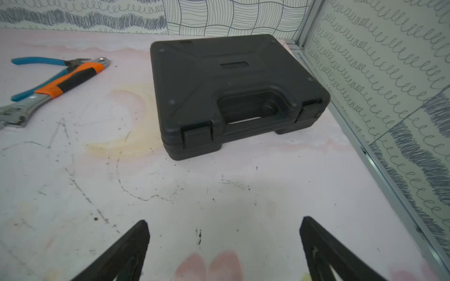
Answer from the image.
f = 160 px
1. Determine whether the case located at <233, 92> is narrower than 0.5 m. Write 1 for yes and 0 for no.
1
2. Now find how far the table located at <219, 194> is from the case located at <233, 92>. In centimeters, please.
12 cm
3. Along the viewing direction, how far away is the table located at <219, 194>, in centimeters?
19 cm
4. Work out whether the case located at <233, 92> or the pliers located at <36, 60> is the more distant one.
the pliers
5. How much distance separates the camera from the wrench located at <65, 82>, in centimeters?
26 cm
